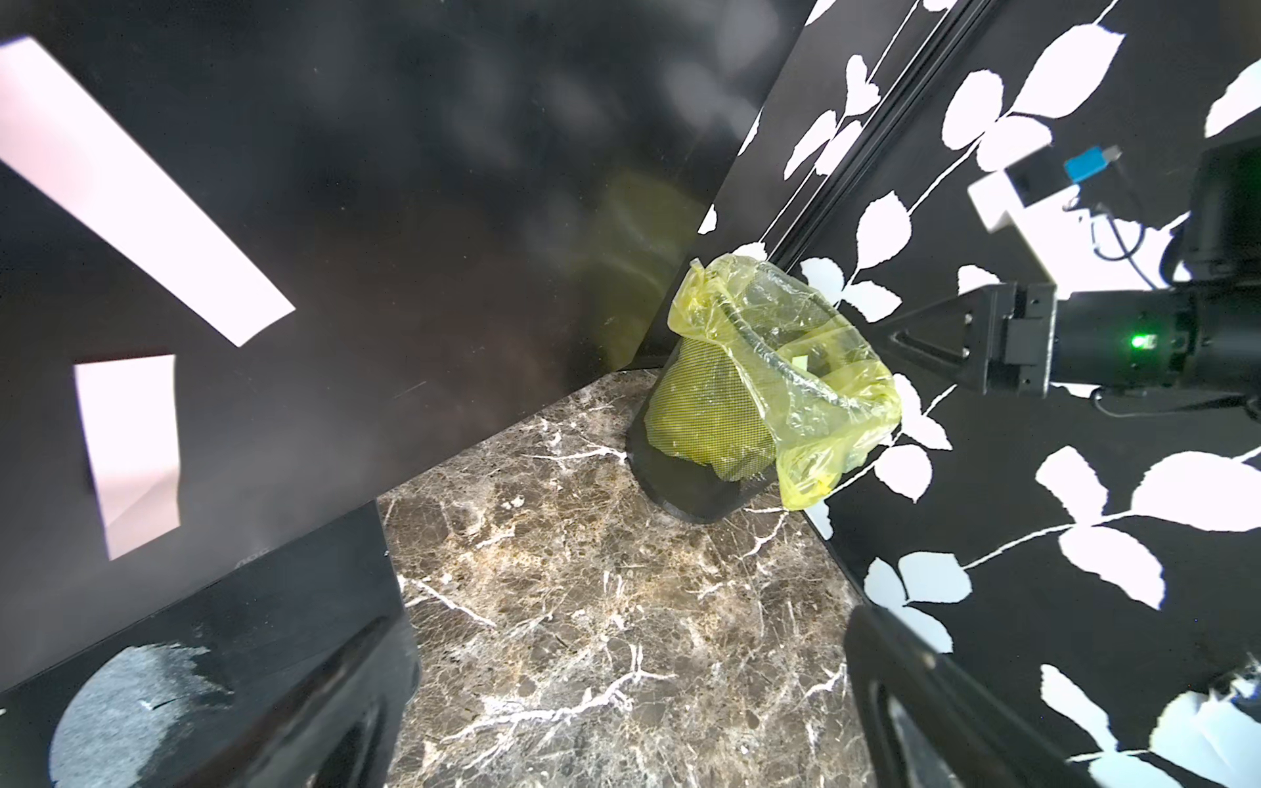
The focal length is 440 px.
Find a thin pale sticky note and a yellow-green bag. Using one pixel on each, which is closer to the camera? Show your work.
Thin pale sticky note: at (138, 203), depth ≈ 10.5 cm
Yellow-green bag: at (777, 387), depth ≈ 42.5 cm
Compare the depths: 10.5 < 42.5
Answer: thin pale sticky note
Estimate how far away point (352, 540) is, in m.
0.397
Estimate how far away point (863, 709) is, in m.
0.092
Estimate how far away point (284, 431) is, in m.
0.181
